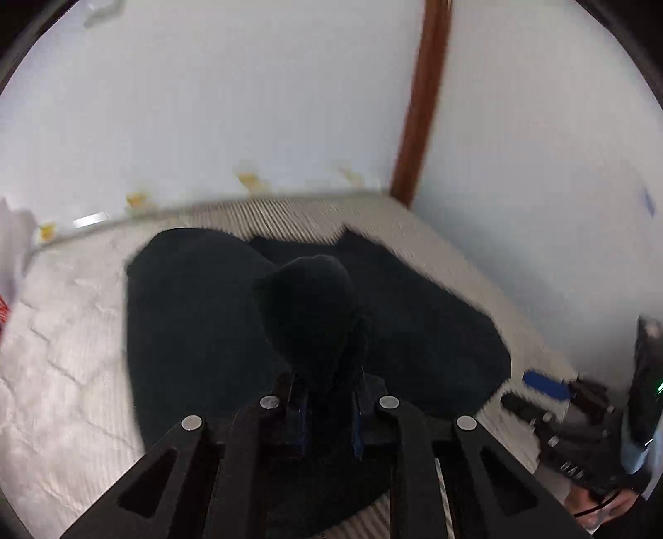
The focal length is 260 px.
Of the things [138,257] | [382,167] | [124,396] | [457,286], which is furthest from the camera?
[382,167]

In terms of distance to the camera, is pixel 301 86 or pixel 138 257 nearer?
pixel 138 257

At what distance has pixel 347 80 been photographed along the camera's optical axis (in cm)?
43.6

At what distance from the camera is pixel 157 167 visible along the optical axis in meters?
0.390

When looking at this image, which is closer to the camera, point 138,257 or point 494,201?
point 138,257

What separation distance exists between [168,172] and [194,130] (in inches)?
3.93

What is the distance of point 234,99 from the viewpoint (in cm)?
38.3

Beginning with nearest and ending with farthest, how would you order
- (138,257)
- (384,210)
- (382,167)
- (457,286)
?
(138,257) → (457,286) → (384,210) → (382,167)

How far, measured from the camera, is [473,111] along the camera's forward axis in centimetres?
40.7

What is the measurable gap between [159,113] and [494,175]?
684 mm

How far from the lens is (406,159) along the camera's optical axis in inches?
23.47

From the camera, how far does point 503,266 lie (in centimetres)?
42.9

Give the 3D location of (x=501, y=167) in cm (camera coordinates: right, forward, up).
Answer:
(35.1, 39.2, 24.3)

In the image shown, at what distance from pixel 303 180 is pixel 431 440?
58.6 centimetres

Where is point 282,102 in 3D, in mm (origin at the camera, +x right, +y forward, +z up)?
(-96, 430, 386)

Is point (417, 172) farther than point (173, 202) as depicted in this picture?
Yes

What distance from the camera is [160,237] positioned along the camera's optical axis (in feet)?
0.875

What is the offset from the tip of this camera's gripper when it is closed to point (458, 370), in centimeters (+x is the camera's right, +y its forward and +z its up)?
(12.8, 9.0, -4.7)

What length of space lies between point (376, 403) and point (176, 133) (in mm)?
553

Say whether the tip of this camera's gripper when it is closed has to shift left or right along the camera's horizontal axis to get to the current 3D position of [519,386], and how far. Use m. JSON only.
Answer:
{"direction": "right", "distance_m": 0.232}

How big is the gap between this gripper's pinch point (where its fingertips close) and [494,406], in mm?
213

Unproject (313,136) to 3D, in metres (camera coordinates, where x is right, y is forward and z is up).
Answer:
(-0.036, 0.511, 0.342)

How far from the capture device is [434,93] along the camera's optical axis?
471 millimetres

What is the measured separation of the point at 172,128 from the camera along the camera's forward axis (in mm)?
363

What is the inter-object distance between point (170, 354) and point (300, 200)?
41.4 centimetres

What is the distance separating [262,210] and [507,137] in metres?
0.522

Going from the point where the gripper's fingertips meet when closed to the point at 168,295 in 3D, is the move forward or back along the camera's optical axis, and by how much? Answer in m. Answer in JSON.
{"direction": "forward", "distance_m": 0.086}
